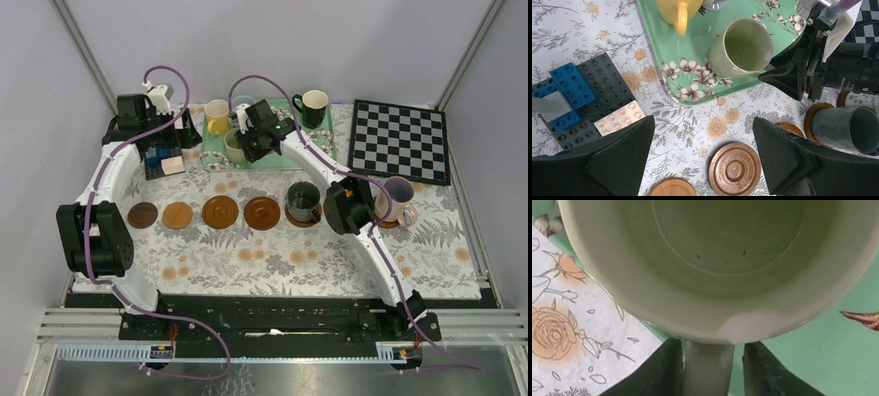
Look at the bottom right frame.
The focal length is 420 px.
> If I'm looking through this camera, how far away is the spot at pixel <663, 284>, in mm?
124
> How much more distant than the spot at pixel <757, 235> is the spot at pixel <555, 395>, in mm?
81
> Give the depth of the spot at pixel <607, 383> relative to the camera. In mm, please.
214
> What's the camera depth reading for the spot at pixel <673, 342>, in mm?
135
> Depth check: is the spot at pixel <821, 354> in front of the spot at pixel <681, 201> from the camera's point of view?
no
